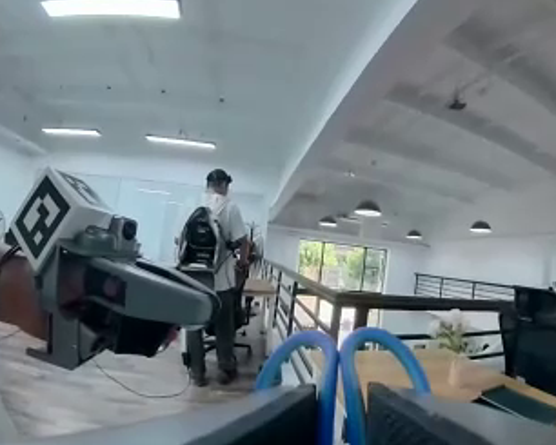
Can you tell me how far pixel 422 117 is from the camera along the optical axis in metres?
4.01

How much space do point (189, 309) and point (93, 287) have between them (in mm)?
86

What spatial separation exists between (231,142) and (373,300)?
5186mm

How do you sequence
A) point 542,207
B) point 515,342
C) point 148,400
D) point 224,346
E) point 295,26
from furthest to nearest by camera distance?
point 542,207 → point 295,26 → point 224,346 → point 148,400 → point 515,342

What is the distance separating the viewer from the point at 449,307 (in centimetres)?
141.8

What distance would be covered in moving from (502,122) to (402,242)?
3.87 metres

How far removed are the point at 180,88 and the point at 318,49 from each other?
8.335 feet

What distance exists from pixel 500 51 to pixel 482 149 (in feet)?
9.20

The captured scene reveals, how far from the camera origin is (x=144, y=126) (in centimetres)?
579.1

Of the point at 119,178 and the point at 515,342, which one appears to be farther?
the point at 119,178

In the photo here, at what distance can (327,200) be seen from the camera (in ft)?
22.27

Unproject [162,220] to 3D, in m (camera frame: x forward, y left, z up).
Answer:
(5.715, 2.390, 0.063)

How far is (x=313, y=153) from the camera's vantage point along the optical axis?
2533mm

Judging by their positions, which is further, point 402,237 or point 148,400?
point 402,237

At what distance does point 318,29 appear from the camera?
9.122ft

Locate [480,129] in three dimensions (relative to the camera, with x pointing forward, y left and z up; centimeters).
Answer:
(374.1, -330.1, 168.0)

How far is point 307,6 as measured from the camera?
8.132ft

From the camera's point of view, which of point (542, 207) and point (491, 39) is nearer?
point (491, 39)

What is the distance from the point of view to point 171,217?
573.6cm

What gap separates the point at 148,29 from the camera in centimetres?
312.9

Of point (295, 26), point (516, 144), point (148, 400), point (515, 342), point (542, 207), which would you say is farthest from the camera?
point (542, 207)

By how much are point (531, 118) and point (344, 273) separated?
5.17 metres

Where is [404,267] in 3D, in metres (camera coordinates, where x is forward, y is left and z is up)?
(6.466, -3.223, -1.148)
